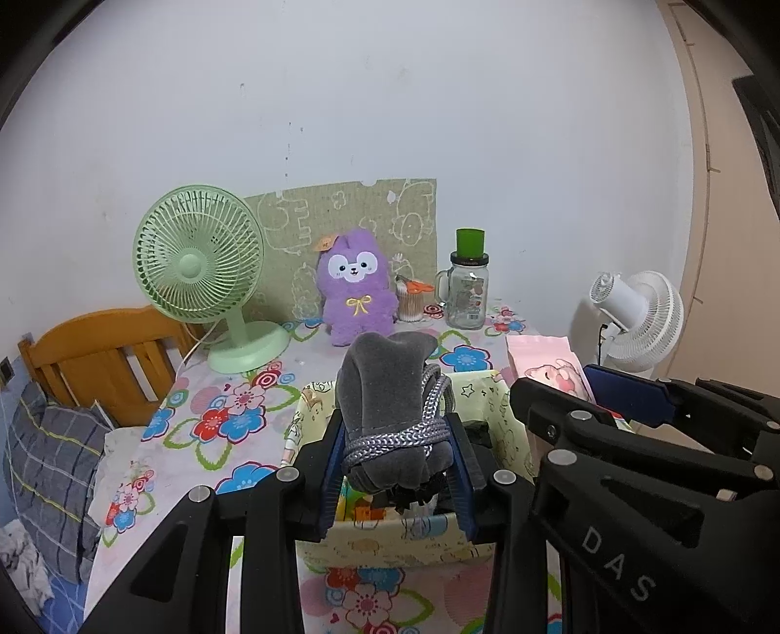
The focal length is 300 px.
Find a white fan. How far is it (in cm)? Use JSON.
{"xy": [643, 305], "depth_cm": 57.4}
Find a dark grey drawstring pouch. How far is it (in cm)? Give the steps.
Pixel: (388, 395)
Opposite edges: (390, 336), (402, 487)
Apparent span = √((402 − 390)² + (487 − 336)²) = 151 px
Actual span ≈ 4.7 cm
Depth = focal length × actual span ÷ apparent span = 300 × 4.7 ÷ 151 = 9.3 cm
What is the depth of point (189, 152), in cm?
42.8
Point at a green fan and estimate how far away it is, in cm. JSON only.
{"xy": [199, 241], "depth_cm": 33.5}
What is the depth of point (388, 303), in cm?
54.9
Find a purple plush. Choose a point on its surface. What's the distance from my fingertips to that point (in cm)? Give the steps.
Where the fingertips would meet: at (392, 419), depth ≈ 13.1 cm
Purple plush: at (361, 302), depth ≈ 52.6 cm
Forward = object depth − fingertip depth = 52.6 − 13.1 = 39.5 cm
Right of the fingertips ≈ -5.5 cm
Down from the fingertips ≈ -10.2 cm
Total distance = √(forward² + right² + down²) = √(39.5² + (-5.5)² + (-10.2)²) = 41.2 cm
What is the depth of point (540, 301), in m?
0.744
